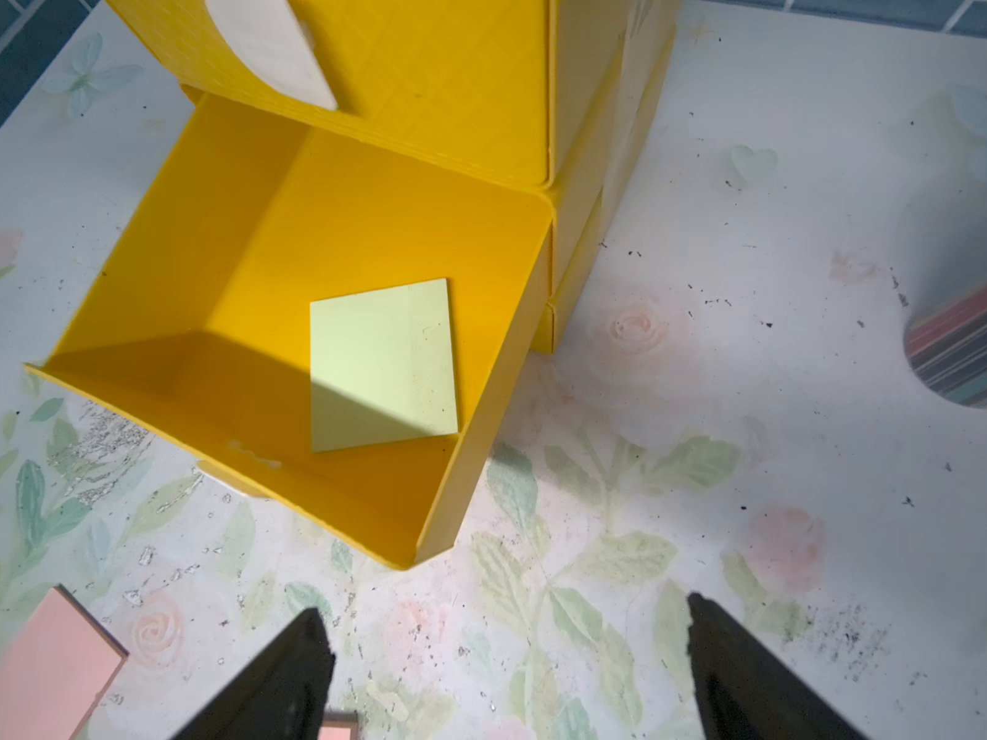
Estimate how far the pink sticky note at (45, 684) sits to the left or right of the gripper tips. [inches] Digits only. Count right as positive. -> -11.6
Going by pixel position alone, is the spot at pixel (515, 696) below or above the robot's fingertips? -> below
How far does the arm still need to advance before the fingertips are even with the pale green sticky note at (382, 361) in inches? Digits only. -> 5.2
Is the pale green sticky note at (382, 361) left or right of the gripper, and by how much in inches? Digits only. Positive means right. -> -2.4
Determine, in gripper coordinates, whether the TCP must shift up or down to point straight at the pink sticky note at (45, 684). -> down
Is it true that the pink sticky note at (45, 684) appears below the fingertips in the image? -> yes
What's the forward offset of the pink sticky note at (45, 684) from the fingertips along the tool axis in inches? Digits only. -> 3.7
